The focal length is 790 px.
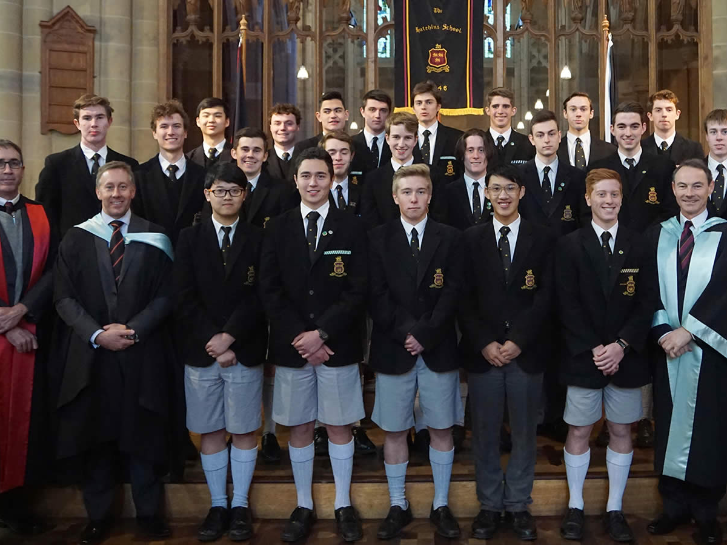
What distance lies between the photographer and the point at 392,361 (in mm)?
3373

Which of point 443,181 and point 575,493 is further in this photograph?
point 443,181

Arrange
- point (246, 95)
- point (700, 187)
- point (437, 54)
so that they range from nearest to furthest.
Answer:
point (700, 187), point (437, 54), point (246, 95)

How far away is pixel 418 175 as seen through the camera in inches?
133

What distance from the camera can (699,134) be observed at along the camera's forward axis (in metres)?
7.64

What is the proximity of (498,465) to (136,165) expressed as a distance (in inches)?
94.9

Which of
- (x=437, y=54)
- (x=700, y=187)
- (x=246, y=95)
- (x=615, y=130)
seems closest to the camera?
(x=700, y=187)

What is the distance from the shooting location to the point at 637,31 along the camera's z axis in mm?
7473

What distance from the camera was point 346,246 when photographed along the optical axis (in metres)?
3.47

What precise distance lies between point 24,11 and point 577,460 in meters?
6.38

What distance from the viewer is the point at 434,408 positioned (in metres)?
3.38

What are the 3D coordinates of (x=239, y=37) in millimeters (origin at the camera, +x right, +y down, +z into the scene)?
(-1199, -2268, 7699)

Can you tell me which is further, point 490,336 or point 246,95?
point 246,95

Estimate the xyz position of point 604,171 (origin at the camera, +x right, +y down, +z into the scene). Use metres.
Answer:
(1.03, -0.44, 3.35)

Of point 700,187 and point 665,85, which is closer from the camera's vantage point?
point 700,187

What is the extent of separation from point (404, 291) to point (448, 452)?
727 millimetres

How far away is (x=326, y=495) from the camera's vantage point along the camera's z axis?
3641 millimetres

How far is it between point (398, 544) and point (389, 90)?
32.7ft

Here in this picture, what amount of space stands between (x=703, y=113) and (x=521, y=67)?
6175mm

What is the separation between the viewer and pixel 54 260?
12.0ft

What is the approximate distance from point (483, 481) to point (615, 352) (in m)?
0.79

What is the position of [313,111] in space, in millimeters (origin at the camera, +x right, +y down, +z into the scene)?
(-580, -1877, 9257)

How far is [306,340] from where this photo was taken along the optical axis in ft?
10.9
